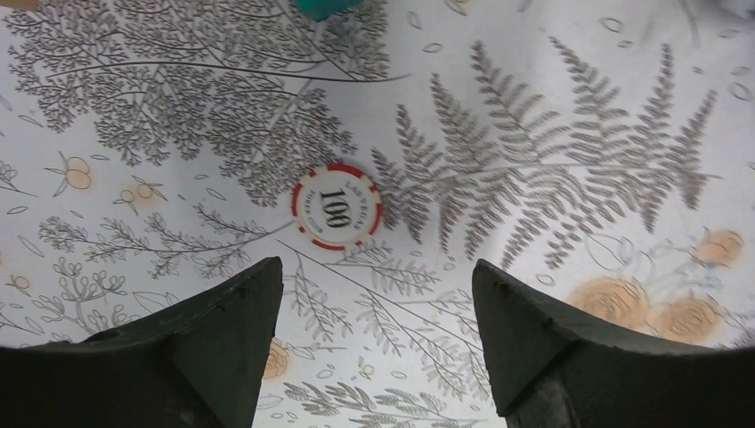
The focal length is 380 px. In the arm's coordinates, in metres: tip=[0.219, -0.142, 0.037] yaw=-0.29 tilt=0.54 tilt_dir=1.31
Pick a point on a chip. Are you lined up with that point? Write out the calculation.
Chip: at (336, 207)
Going straight down, the gripper lands at: (375, 238)
Offset right in the picture ≈ -0.017 m
Offset up in the picture ≈ 0.016 m
Picture right, in the arm's axes = (cos(yaw), sin(yaw)) = (cos(-0.29), sin(-0.29)) = (0.958, -0.286)
Picture up, in the arm's axes = (-sin(yaw), cos(yaw)) = (0.286, 0.958)
Move = offset right × picture right + offset up × picture up = -0.017 × (0.958, -0.286) + 0.016 × (0.286, 0.958) = (-0.012, 0.020) m
Goal = tip + move = (0.219, -0.142) + (-0.012, 0.020) = (0.207, -0.122) m
Length of the move = √((-0.012)² + 0.020²) = 0.023 m
Lined up (within 0.02 m)? 0.023 ≥ 0.02, so no
